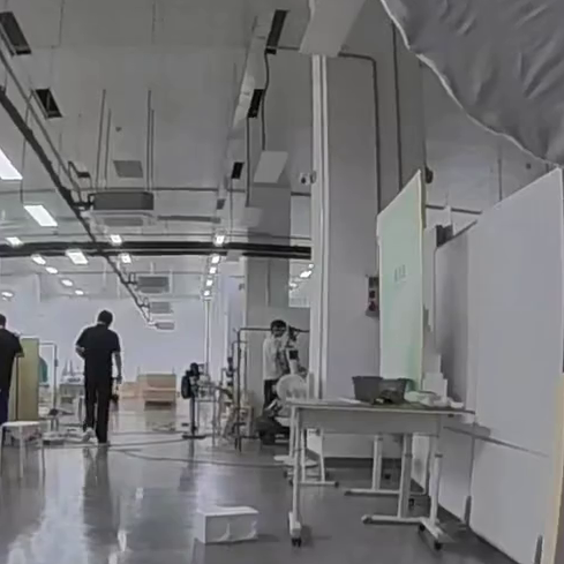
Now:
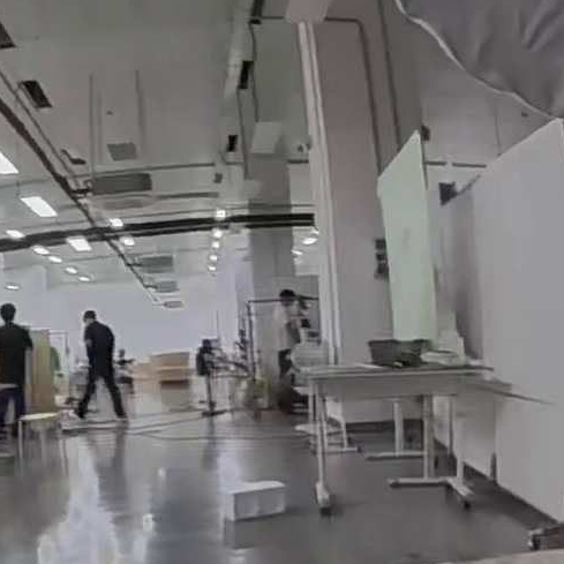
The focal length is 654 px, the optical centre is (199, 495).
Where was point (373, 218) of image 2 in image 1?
[368, 255]
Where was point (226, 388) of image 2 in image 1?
[210, 413]
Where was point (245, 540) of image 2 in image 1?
[214, 563]
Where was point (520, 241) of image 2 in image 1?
[509, 286]
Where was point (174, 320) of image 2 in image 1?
[165, 341]
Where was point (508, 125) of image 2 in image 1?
[510, 174]
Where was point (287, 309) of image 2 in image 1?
[277, 340]
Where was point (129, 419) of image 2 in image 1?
[112, 435]
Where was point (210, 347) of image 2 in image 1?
[197, 371]
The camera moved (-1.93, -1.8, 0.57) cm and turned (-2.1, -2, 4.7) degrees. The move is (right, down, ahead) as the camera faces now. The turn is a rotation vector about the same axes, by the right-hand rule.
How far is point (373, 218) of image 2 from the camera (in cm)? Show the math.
Match in image 1: (368, 255)
Lens distortion: too large to triangulate
Estimated depth ≈ 550.6 cm
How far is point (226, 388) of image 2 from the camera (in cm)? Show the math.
Match in image 1: (210, 413)
Lens distortion: small
With the camera's turn undone = (210, 413) rotated by (2.1, 2, -4.7) degrees = (225, 387)
Disparity in x = 225 − 226 = -1 px, too small to triangulate
Estimated depth ≈ 702.3 cm
